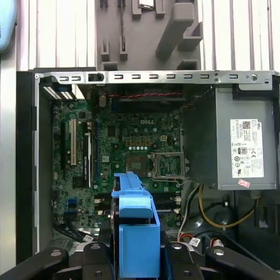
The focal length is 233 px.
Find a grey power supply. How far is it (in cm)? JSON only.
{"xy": [246, 146], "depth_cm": 30.4}
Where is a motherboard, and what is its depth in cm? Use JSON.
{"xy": [124, 151], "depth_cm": 44.3}
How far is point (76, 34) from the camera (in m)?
0.47
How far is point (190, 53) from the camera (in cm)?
46.6
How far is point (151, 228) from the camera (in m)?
0.12
